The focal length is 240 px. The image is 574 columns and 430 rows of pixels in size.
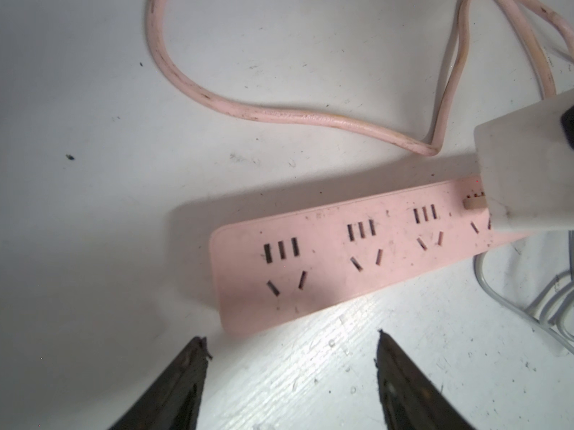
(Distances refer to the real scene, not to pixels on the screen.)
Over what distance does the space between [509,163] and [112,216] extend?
185 mm

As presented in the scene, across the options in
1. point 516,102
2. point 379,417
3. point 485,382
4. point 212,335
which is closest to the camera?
point 212,335

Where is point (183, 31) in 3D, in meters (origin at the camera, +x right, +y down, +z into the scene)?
(-0.055, -0.091, 0.126)

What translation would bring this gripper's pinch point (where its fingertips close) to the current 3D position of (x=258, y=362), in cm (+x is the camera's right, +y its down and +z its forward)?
(-1.5, 2.3, 3.0)

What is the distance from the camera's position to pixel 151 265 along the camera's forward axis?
11.4 centimetres

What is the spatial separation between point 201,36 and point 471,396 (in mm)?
273

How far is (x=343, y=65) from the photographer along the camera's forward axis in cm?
15.6

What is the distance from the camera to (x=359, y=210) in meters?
0.120

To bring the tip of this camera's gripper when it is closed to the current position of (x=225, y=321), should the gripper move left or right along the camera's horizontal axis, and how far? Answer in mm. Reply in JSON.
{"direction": "left", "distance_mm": 24}

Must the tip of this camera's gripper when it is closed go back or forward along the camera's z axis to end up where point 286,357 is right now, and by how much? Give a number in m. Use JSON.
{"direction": "forward", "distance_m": 0.035}

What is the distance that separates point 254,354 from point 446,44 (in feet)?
0.818

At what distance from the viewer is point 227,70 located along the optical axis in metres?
0.132

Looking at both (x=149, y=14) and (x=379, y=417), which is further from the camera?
(x=379, y=417)

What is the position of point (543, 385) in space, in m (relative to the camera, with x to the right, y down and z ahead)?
(0.201, 0.125, 0.191)

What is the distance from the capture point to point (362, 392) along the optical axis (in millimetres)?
143

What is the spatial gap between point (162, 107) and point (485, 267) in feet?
0.780

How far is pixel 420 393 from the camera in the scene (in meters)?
0.066

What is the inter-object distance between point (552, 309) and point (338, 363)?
20.1 centimetres

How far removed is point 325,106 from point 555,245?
9.27 inches

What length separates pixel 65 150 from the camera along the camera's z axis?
0.352 ft

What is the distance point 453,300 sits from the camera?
0.559 feet

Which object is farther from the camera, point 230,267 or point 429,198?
point 429,198

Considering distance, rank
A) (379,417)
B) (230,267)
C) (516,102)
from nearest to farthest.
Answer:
(230,267) < (379,417) < (516,102)

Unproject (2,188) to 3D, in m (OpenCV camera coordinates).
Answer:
(-0.118, -0.010, 0.100)

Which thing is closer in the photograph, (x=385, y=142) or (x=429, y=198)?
(x=429, y=198)

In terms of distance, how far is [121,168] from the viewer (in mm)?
113

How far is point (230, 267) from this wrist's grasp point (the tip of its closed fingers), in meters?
0.037
